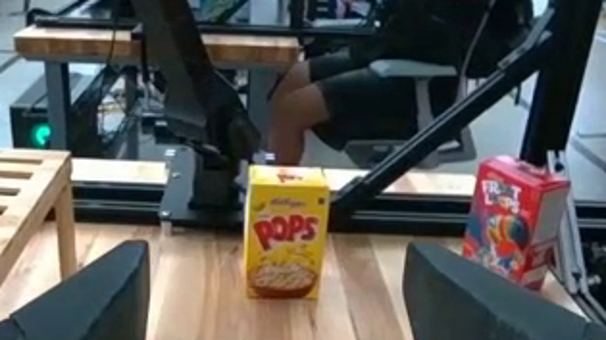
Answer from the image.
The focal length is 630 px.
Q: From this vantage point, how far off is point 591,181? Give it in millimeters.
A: 3031
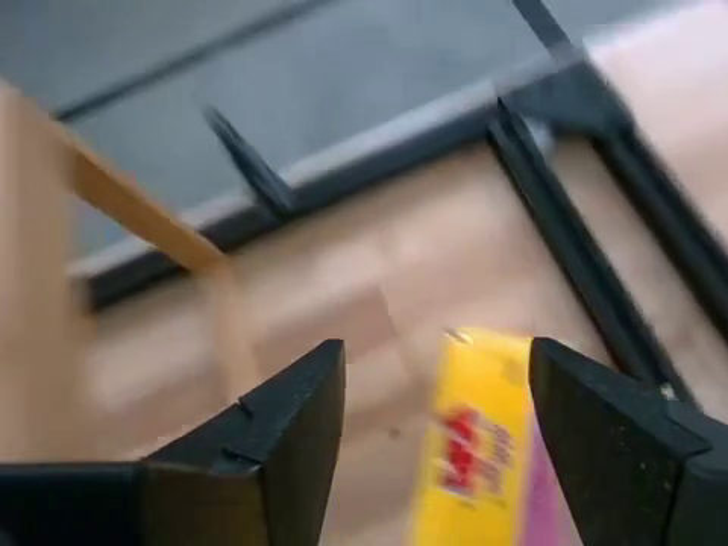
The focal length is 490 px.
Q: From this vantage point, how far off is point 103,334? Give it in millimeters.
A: 339
